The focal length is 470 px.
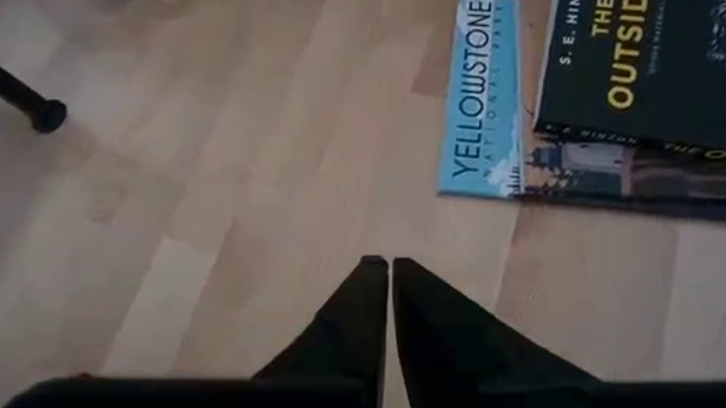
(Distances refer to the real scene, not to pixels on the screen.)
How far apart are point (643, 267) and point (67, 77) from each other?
0.431 m

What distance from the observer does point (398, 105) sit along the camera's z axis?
322mm

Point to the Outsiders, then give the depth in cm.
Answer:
(681, 31), 28.8 cm

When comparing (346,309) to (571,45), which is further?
(571,45)

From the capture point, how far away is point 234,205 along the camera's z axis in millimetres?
311

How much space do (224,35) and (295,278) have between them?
20.1 centimetres

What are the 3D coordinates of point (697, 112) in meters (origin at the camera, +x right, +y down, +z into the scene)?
(0.189, -0.052, 0.271)

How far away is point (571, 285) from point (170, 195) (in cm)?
26.1

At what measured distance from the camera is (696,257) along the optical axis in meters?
0.269

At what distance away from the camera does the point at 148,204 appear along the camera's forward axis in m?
0.319

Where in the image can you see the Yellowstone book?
(484, 92)

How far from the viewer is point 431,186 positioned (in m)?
0.301

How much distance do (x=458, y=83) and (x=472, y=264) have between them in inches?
4.89

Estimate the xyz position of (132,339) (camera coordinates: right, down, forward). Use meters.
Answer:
(-0.145, 0.085, 0.289)

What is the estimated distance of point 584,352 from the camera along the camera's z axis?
26.0 cm

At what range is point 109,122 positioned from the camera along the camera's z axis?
1.134 feet

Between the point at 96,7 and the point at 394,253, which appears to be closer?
the point at 394,253

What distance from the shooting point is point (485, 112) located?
31.1cm

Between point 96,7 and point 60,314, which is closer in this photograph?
point 60,314
